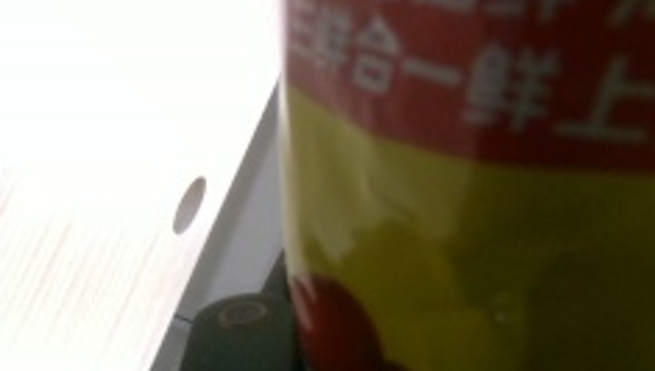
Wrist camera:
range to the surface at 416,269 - 0.06 metres
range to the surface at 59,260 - 0.35 metres
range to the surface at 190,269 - 0.58 metres
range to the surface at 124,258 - 0.43 metres
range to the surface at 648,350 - 0.05 metres
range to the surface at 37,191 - 0.30 metres
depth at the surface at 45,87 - 0.28 metres
